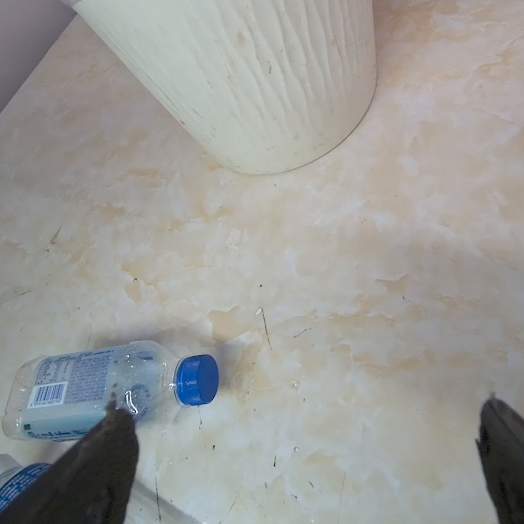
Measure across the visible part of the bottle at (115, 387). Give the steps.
Actual span ≈ 16.3 cm
Opposite edges: (6, 406), (218, 371)
Span in the image = √((218 − 6)² + (406 − 371)²) = 215 px
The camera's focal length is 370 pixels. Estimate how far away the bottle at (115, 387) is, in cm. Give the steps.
Distance from the camera = focal length × actual span / span in the image = 370 × 16.3 / 215 = 28.1 cm
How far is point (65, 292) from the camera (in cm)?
39.4
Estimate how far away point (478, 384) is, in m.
0.249
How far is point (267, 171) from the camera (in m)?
0.378
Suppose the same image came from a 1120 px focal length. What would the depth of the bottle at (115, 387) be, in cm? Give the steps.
Distance from the camera = focal length × actual span / span in the image = 1120 × 16.3 / 215 = 84.9 cm
